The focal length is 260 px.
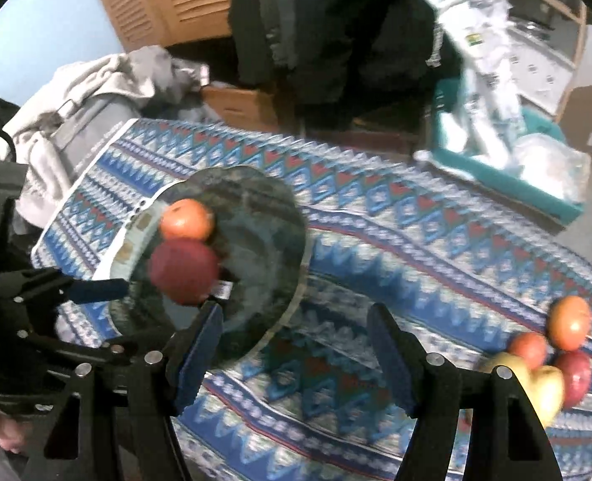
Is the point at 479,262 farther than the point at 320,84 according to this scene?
No

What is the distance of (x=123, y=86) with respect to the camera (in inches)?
16.19

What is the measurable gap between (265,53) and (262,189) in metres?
0.401

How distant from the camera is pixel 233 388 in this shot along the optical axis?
0.211 metres

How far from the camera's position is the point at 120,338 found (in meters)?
0.116

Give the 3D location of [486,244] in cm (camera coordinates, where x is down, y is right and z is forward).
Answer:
(0.4, 22.0, 23.9)

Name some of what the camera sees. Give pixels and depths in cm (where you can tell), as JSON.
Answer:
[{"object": "clear glass plate", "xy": [262, 221]}, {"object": "teal bin", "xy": [514, 167]}, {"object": "red apple", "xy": [183, 270], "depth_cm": 23.1}]

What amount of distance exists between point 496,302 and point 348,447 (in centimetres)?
21.4

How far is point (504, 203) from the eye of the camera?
335 mm

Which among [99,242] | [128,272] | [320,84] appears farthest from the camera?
[320,84]

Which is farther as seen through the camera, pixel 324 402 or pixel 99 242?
pixel 99 242

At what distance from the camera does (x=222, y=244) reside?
296 millimetres

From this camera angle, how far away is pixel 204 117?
2.655 ft

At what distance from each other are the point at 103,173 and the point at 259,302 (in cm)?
42.1

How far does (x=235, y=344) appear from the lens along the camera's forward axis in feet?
0.756

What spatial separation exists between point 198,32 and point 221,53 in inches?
8.15

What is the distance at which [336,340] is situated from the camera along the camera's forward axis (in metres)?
0.209

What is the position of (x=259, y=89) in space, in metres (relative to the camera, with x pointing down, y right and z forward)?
(-0.464, -0.110, 0.693)
